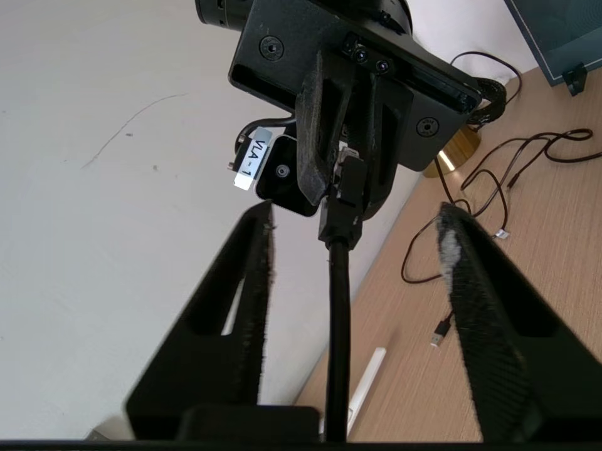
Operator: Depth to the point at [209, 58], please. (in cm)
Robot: 56.4cm
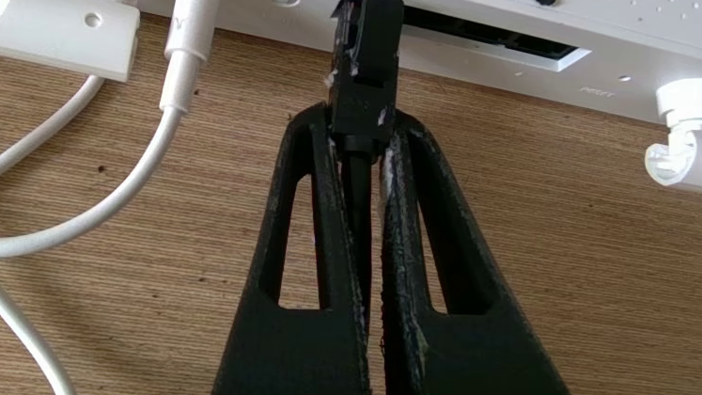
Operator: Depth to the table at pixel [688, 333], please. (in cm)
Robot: 15.6cm
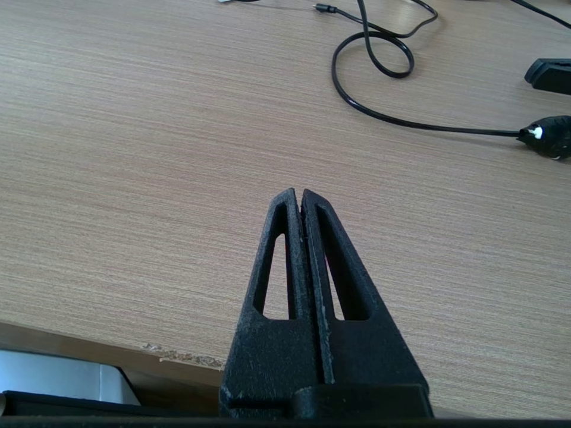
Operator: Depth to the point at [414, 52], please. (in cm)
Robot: 38.1cm
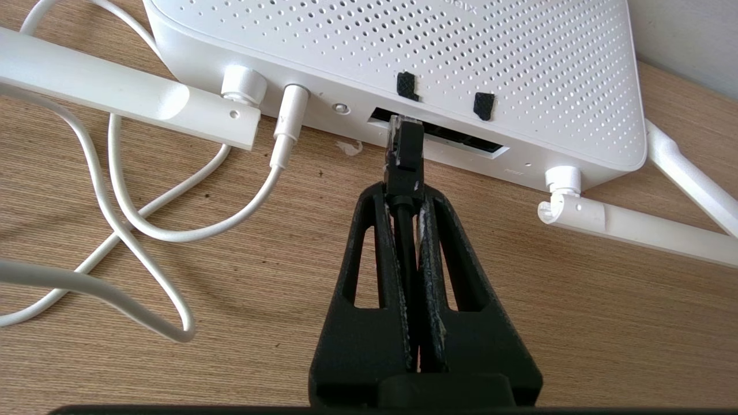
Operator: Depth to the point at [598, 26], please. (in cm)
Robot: 15.8cm
